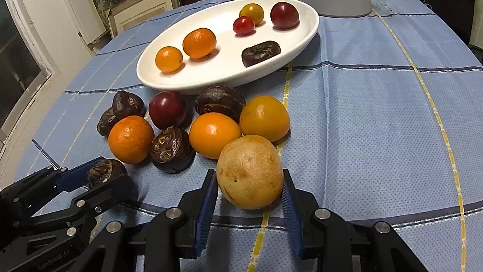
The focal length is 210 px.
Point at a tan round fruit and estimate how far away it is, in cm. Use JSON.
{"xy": [248, 167], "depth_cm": 10.2}
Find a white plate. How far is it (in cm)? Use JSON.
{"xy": [213, 67], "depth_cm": 24.3}
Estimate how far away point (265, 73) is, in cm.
18.7
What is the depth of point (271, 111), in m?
0.144
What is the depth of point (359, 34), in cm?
24.3
